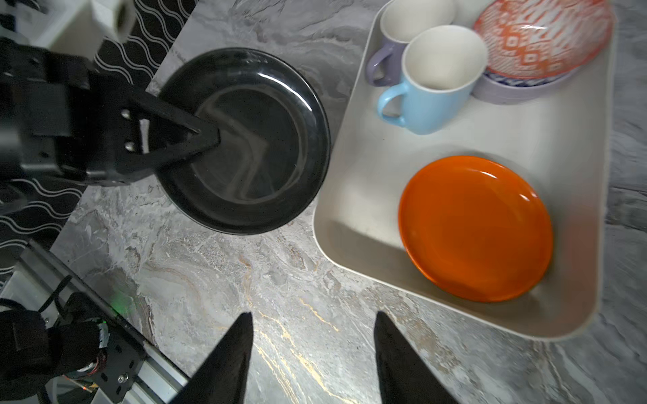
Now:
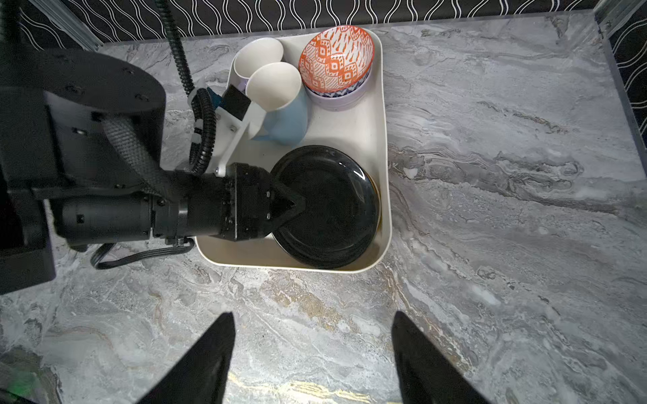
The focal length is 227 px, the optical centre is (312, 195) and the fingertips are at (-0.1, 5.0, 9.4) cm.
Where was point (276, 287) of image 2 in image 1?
[380, 299]
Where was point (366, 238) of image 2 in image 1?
[519, 285]
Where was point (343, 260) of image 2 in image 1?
[477, 299]
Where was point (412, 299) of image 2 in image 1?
[567, 377]
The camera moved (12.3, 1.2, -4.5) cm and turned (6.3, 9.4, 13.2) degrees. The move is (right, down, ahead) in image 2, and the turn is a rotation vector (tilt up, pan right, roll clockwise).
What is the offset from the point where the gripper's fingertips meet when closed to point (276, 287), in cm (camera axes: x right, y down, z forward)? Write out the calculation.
Same point in image 1: (380, 299)
Lens distortion: small
Corrected for the turn = (380, 299) rotated by (-6.3, -9.4, -13.2) degrees = (368, 311)
Parallax in x = 368 - 276 = 92 px
Pixels from centre = 368 - 312 = 56 px
Depth = (focal length × move right - pixels from centre × move ahead) / parallax = (227 × 12.3 - 56 × (-4.5)) / 92 = (2792.1 - (-252)) / 92 = 3044.1 / 92 = 33.1 cm
Right of the camera ≈ -5.2 cm
Down from the camera ≈ 12.4 cm
Offset = (right, down, depth) - fingertips = (-5.2, 12.4, 33.1) - (-0.1, 5.0, 9.4) = (-5.1, 7.4, 23.7) cm
Between the fingers? no
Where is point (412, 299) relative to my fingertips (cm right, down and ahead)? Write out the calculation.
Same point in image 1: (567, 377)
Lens distortion: small
Corrected for the turn = (567, 377) rotated by (-6.3, -9.4, -13.2) degrees = (542, 330)
Parallax in x = 542 - 412 = 130 px
Pixels from centre = 542 - 312 = 230 px
Depth = (focal length × move right - pixels from centre × move ahead) / parallax = (227 × 12.3 - 230 × (-4.5)) / 130 = (2792.1 - (-1035)) / 130 = 3827.1 / 130 = 29.4 cm
Right of the camera ≈ 13.1 cm
Down from the camera ≈ 12.6 cm
Offset = (right, down, depth) - fingertips = (13.1, 12.6, 29.4) - (-0.1, 5.0, 9.4) = (13.2, 7.6, 20.0) cm
Between the fingers? no
